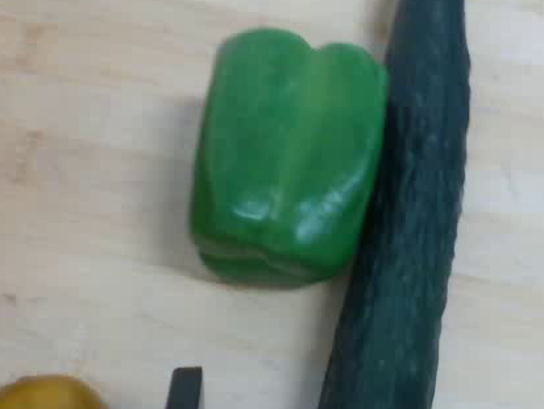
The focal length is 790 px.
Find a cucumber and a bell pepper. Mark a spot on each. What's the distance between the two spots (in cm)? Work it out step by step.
Cucumber: at (395, 284), depth ≈ 26.1 cm
Bell pepper: at (281, 153), depth ≈ 25.5 cm
Difference across the image ≈ 5.6 cm
Depth difference = 26.1 − 25.5 = 0.6 cm
Distance = √(difference across the image² + depth difference²) = √(5.6² + 0.6²) = 5.6 cm
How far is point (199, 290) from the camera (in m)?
0.294
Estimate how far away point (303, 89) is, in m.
0.262
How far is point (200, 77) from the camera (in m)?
0.325
